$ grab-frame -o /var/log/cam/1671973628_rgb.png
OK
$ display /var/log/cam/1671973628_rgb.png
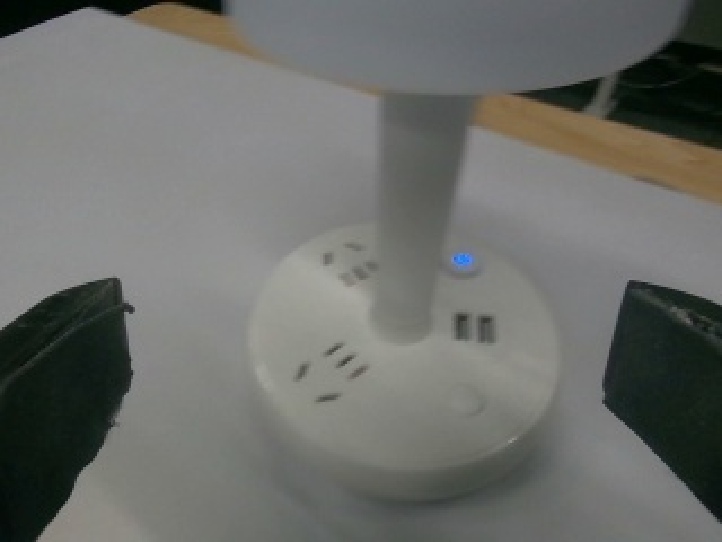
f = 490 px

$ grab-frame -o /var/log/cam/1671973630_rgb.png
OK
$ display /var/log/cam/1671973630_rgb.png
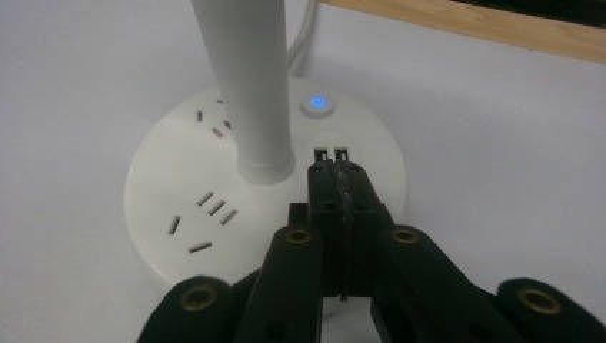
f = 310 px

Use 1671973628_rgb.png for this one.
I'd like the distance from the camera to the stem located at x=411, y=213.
Maybe 0.139 meters.
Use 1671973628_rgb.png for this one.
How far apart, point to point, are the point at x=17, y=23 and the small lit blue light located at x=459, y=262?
That's roughly 0.587 meters.
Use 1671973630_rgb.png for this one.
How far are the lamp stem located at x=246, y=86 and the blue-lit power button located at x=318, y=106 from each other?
Estimated: 0.073 meters.
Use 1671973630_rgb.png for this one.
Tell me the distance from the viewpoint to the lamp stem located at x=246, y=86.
Its depth is about 0.075 meters.
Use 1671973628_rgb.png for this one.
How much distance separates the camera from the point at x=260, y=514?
It's roughly 0.165 meters from the lens.
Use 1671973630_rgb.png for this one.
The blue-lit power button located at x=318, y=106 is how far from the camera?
Looks like 0.145 meters.
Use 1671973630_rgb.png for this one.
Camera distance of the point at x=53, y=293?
0.127 meters, roughly.
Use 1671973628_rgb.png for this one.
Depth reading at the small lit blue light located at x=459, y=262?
0.206 meters.
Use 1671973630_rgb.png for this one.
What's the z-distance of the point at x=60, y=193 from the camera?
Close to 0.156 meters.
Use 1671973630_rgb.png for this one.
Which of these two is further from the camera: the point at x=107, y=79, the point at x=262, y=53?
The farther one is the point at x=107, y=79.
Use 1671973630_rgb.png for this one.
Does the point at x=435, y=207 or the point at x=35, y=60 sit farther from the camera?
The point at x=35, y=60 is farther.
